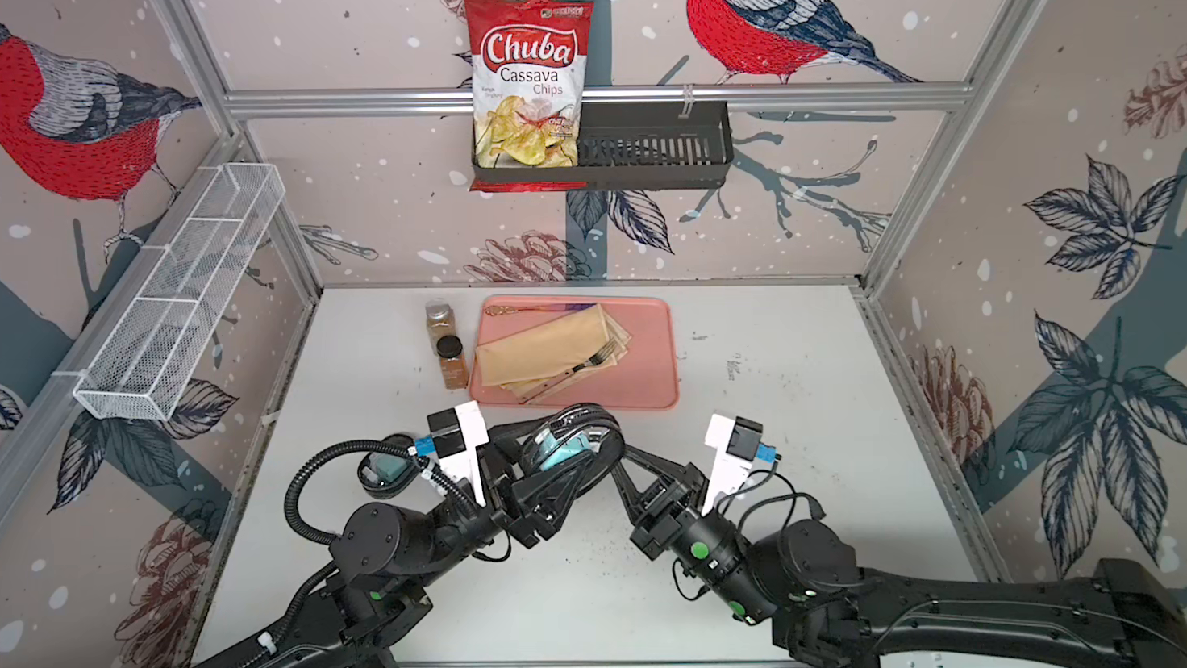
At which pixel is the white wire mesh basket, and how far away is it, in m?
(191, 278), 0.814 m
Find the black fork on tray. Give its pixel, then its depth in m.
(602, 353), 1.096 m
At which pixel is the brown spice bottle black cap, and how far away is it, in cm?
(453, 363), 101.0 cm
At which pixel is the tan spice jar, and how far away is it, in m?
(441, 322), 1.056 m
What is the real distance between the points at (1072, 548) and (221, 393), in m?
1.274
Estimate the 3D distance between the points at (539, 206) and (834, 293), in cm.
63.9
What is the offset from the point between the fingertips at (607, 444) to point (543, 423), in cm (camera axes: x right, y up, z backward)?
-6.3, 2.0, -0.8
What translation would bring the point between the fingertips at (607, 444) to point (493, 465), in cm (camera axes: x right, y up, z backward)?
-10.9, -1.6, 2.2
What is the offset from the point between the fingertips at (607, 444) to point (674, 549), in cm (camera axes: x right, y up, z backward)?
5.9, -9.0, 3.3
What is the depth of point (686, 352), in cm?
111.6
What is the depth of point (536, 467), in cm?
53.0
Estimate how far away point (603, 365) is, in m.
1.083
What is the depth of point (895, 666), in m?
0.628
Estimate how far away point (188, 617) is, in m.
0.865
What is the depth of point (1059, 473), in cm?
80.2
